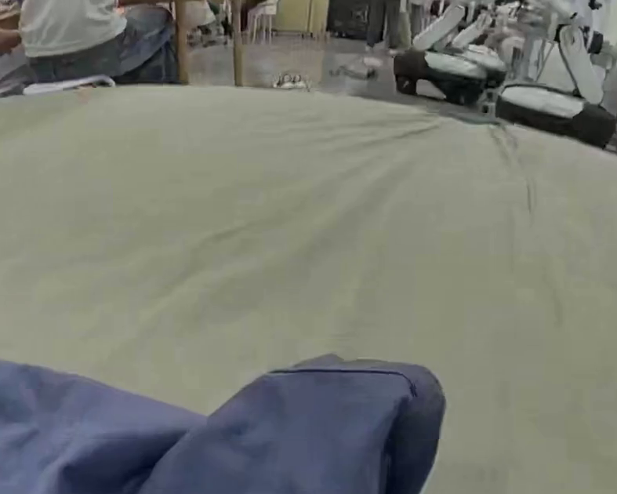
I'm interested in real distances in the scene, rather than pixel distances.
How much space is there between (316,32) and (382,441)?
295.42 inches

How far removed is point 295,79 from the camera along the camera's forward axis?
132.06 inches

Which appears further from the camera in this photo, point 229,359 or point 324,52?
point 324,52

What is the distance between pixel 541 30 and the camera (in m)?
2.77

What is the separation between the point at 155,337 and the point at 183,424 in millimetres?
84

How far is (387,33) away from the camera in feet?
18.51

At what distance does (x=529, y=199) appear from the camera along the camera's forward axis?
1.380 ft

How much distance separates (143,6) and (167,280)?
5.077ft

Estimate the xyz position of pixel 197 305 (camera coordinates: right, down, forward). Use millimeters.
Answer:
(-65, 32, 255)

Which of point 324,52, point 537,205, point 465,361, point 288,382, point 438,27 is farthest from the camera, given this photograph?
point 324,52

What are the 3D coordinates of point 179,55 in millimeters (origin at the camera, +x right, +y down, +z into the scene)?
(-523, -765, 1660)

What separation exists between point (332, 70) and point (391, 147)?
152.86 inches

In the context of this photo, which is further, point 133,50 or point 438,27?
point 438,27

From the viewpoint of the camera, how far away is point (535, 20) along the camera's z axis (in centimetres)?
273.9

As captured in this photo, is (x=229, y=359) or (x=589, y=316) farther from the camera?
(x=589, y=316)

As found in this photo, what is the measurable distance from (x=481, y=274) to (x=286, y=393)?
198 mm

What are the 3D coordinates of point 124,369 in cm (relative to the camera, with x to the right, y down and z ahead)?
(-9.5, 5.7, 21.0)

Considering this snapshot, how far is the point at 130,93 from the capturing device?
0.83m

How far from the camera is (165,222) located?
34.6 centimetres

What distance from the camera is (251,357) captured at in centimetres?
21.9

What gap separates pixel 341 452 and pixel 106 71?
1.50 metres

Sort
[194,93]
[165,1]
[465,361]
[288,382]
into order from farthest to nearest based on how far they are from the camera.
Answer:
[165,1] > [194,93] > [465,361] > [288,382]

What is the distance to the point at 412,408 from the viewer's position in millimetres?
129
